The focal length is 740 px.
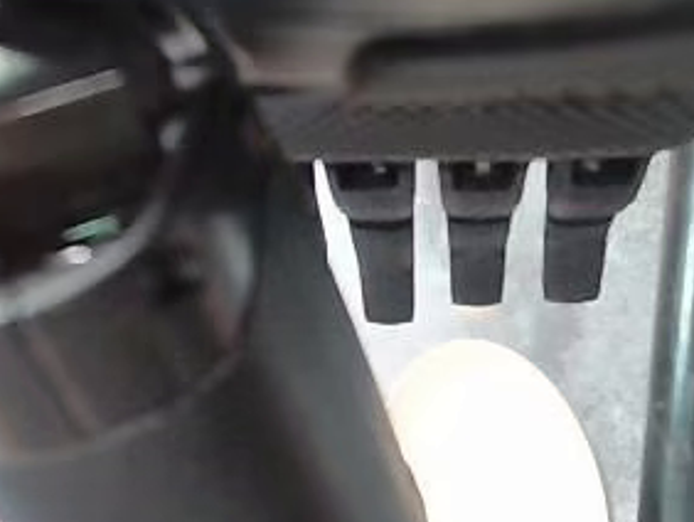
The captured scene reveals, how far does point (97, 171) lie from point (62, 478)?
0.021 metres

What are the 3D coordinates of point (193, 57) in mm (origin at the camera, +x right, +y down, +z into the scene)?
(-10, -13, 53)

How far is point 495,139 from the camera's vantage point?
0.207 ft

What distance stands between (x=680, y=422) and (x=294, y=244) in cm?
24.7

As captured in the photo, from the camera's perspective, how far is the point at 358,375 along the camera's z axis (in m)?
0.065

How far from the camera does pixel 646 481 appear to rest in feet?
0.877

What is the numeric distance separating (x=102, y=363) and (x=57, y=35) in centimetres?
2.1

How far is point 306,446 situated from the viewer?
2.28 inches

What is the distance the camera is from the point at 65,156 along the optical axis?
0.174 feet

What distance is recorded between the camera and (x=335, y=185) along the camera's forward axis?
12.4 centimetres

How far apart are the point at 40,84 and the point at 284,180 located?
18 mm

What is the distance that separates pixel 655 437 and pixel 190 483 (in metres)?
0.255

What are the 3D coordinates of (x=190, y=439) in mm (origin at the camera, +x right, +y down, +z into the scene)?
(-11, 13, 53)

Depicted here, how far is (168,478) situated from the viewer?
0.053 m

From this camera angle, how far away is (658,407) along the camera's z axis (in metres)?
0.269

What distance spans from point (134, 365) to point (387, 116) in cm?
2.7

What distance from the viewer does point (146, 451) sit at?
52 millimetres

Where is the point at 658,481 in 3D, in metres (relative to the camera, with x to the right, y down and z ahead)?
(0.117, 0.082, 0.263)
